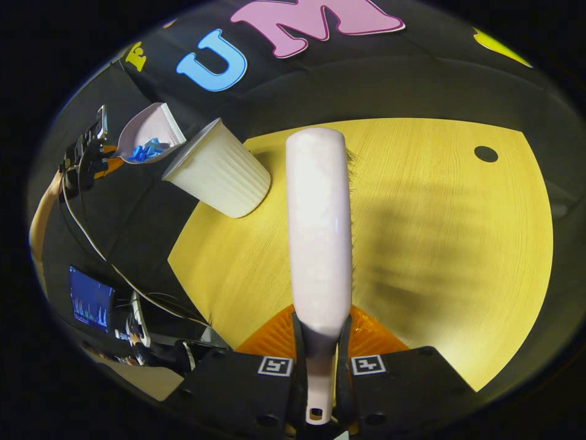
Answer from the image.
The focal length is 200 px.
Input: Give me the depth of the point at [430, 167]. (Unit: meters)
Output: roughly 0.290 meters
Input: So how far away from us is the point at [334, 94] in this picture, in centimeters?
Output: roughly 43.5 centimeters
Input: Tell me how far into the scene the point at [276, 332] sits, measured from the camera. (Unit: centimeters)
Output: roughly 9.4 centimeters
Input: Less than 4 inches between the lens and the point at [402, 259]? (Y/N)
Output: N
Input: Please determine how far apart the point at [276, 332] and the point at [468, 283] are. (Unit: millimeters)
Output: roughly 261 millimeters
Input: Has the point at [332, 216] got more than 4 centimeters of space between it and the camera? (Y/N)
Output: Y
